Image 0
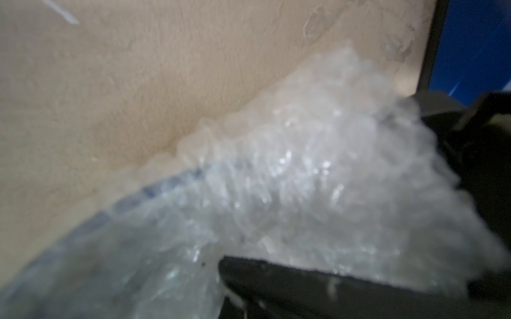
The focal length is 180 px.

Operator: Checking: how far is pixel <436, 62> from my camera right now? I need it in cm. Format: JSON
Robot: {"value_cm": 15}
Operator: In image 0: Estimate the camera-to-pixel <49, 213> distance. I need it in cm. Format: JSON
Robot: {"value_cm": 7}
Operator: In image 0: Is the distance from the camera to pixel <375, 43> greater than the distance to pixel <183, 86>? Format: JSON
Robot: {"value": true}
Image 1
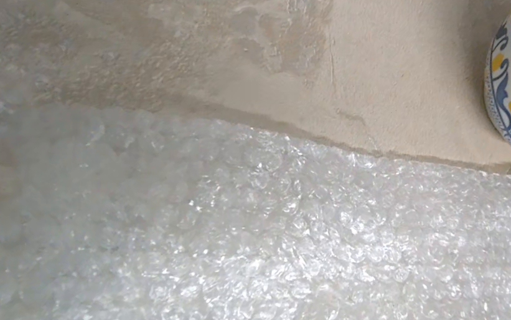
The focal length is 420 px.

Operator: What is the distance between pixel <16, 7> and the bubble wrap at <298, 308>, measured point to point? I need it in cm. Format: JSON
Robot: {"value_cm": 16}
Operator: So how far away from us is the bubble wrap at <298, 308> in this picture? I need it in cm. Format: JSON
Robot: {"value_cm": 19}
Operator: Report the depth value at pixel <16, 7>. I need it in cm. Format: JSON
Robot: {"value_cm": 19}
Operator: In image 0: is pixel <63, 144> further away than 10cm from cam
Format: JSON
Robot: {"value": false}
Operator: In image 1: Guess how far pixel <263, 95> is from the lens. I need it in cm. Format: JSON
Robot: {"value_cm": 20}
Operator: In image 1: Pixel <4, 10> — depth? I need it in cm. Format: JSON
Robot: {"value_cm": 19}
